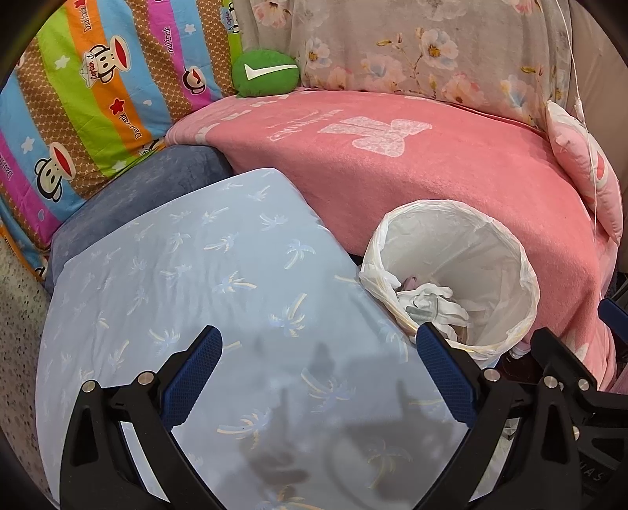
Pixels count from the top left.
Distance of the pale blue cloth at pixel <204, 282> from camera < 70 cm? Answer: Yes
Give the 3D distance separating the pale blue cloth at pixel <204, 282> and the point at <291, 235>. Answer: 13.9 cm
Which is nearest the camera out of the point at <163, 153> and the point at <291, 235>? Answer: The point at <291, 235>
Camera distance of the point at <375, 422>? Answer: 17.1 cm
